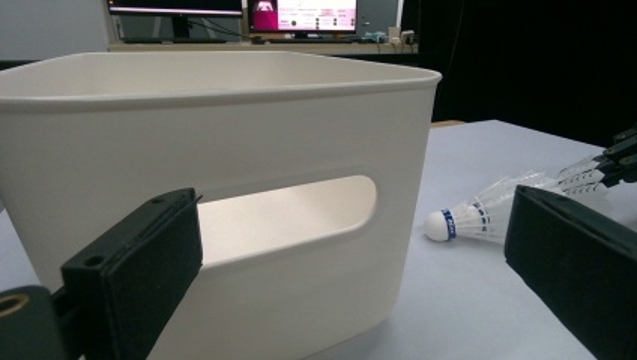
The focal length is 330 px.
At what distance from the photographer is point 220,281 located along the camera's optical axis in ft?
0.41

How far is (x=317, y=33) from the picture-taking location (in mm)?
1806

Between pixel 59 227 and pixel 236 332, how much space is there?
8.0cm

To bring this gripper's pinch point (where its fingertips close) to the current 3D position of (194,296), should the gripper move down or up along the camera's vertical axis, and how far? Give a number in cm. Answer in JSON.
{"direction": "down", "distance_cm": 3.6}

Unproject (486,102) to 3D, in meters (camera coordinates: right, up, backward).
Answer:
(0.702, 0.326, -1.365)

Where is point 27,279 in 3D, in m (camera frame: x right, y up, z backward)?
(-0.213, -0.073, -0.237)

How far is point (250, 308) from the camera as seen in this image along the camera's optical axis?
138mm

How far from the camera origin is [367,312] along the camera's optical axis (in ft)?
0.59

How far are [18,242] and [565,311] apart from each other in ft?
1.24

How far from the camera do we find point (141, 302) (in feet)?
0.20

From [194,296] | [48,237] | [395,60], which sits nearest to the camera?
[48,237]

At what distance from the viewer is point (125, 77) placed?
0.29 metres

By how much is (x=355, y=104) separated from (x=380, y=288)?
106mm

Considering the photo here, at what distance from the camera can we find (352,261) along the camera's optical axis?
6.13 inches

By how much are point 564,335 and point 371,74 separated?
19.7 cm

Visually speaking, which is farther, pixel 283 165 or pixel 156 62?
pixel 156 62

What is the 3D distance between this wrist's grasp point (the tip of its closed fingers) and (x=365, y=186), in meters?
0.12

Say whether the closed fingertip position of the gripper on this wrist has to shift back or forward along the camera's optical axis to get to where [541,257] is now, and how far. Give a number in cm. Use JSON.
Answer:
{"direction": "back", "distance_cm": 3.5}

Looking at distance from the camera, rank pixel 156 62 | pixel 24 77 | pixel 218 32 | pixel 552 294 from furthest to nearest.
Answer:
1. pixel 218 32
2. pixel 156 62
3. pixel 24 77
4. pixel 552 294

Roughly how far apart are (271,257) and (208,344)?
0.154ft

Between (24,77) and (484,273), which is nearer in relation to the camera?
(24,77)

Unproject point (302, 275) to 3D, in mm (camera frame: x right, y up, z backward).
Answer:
(-7, -42, -144)

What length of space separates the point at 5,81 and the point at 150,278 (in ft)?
0.42

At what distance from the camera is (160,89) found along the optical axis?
312 millimetres

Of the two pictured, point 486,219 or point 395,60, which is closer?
point 486,219

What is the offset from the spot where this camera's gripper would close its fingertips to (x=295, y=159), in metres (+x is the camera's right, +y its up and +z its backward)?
(-0.018, 0.015, -0.004)

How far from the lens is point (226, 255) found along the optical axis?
0.25 metres
